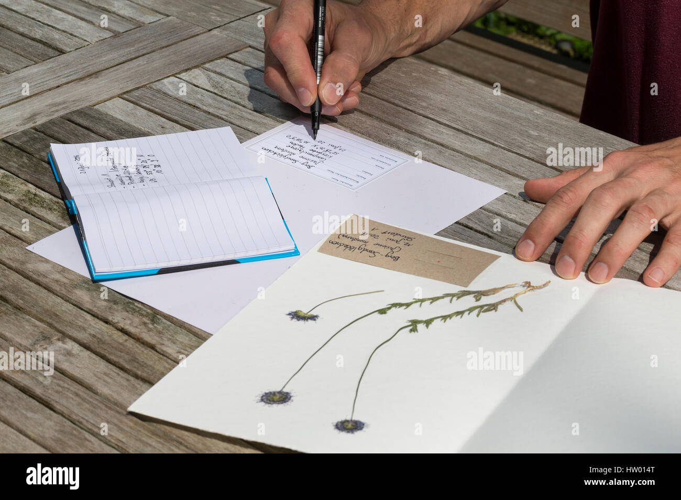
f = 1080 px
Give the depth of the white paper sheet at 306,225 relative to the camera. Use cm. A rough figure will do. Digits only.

77

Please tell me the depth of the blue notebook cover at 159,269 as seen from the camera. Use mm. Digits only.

712

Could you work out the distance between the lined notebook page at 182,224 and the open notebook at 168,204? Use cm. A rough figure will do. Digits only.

2

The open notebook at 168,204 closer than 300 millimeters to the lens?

Nope.

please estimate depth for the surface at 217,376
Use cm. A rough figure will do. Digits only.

64

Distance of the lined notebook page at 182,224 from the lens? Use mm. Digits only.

748

